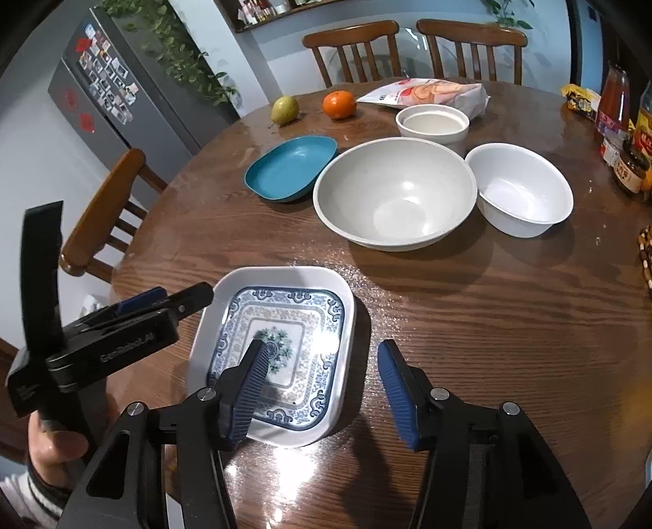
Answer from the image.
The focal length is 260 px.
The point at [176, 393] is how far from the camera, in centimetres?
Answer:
approx. 21.8 centimetres
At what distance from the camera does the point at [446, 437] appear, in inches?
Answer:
approx. 2.1 inches
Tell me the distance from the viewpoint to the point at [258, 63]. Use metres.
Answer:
approx. 1.069 metres
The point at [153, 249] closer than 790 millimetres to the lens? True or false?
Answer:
true
